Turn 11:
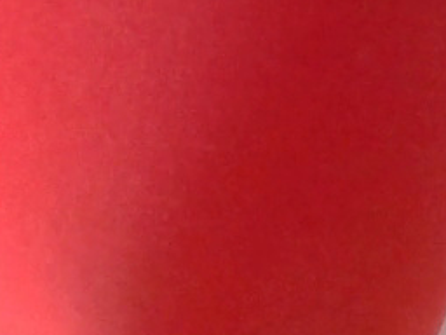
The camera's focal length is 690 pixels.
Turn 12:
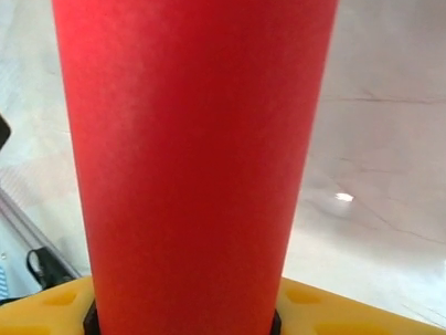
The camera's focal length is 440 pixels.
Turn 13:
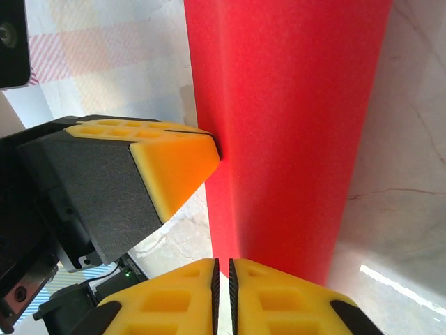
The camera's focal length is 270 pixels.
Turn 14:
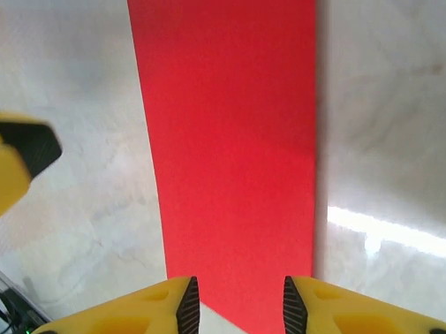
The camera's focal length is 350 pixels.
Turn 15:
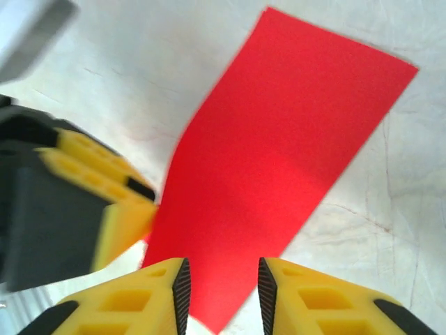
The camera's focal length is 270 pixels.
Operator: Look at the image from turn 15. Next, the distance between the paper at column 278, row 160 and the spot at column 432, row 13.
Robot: 9.8 cm
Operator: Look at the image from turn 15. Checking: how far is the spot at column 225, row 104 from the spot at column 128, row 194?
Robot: 8.8 cm
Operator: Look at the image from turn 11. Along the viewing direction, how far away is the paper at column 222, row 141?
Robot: 6.3 cm
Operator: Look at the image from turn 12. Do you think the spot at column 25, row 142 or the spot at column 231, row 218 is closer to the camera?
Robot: the spot at column 231, row 218
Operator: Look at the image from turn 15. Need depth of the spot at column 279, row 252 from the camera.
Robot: 16.0 cm
